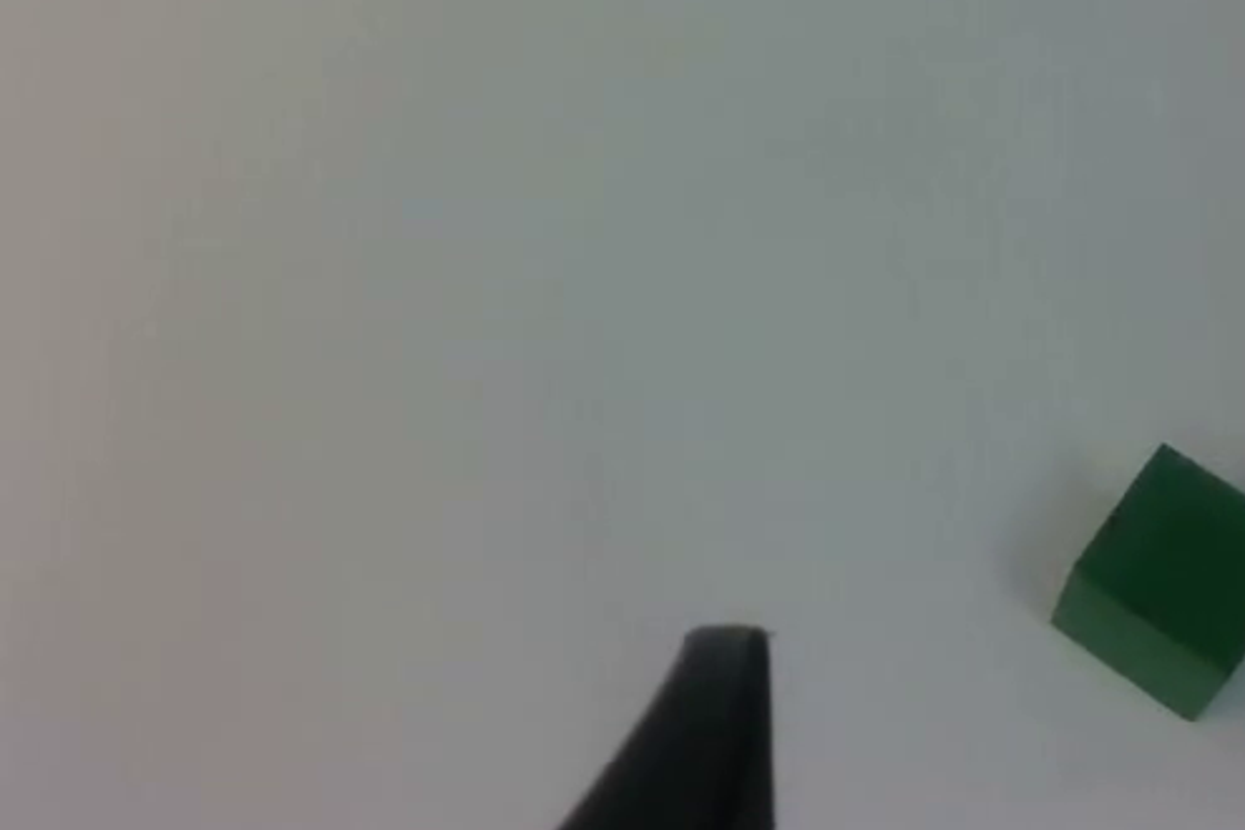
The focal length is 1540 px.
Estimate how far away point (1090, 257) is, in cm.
53.5
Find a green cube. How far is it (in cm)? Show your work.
Position in the image: (1188, 567)
Opposite edges: (1119, 671), (1239, 491)
Size in the image = √((1239 - 1119)² + (671 - 491)²) = 216 px
True size ≈ 6.4 cm
Depth = focal length × true size / size in the image = 1540 × 6.4 / 216 = 45.6 cm
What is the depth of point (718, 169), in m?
0.553
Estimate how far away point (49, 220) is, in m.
0.540
